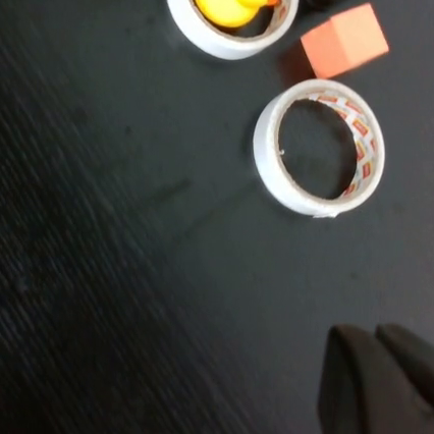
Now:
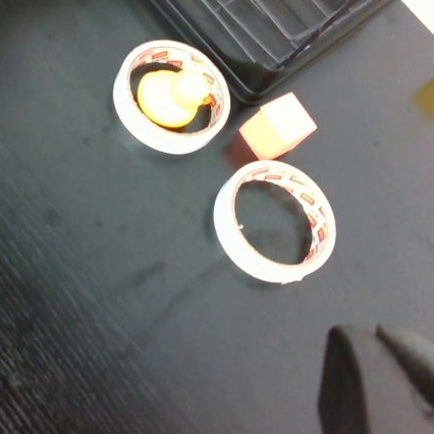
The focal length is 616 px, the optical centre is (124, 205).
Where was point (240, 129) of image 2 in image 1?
[303, 38]
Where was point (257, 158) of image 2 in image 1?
[314, 75]
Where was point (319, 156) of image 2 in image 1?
[383, 80]
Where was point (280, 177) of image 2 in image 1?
[335, 100]
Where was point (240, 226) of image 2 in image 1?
[281, 152]
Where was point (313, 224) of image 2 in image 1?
[360, 156]
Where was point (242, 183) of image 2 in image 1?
[293, 103]
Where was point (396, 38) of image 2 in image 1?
out of view
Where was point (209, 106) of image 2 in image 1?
[272, 7]
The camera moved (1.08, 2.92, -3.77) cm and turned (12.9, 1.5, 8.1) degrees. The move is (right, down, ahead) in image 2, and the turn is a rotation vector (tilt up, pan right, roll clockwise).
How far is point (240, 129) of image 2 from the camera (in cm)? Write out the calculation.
In image 1: (303, 38)
Lens distortion: small
Without the rotation = (303, 38) rotated by (-12.9, -1.5, -8.1) degrees = (265, 160)
Parallax in y = 160 - 129 = 31 px
Pixels from centre = 160 - 205 = -45 px
Depth = (focal length · move down - pixels from centre · move ahead) / parallax = (616 · 2.92 - (-45) · (-3.77)) / 31 = (1798.72 - 169.65) / 31 = 1629.07 / 31 = 52.6 cm
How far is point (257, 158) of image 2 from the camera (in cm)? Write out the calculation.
In image 1: (314, 75)
Lens distortion: small
Without the rotation = (314, 75) rotated by (-12.9, -1.5, -8.1) degrees = (282, 192)
Parallax in y = 192 - 158 = 34 px
Pixels from centre = 192 - 205 = -13 px
Depth = (focal length · move down - pixels from centre · move ahead) / parallax = (616 · 2.92 - (-13) · (-3.77)) / 34 = (1798.72 - 49.01) / 34 = 1749.71 / 34 = 51.5 cm
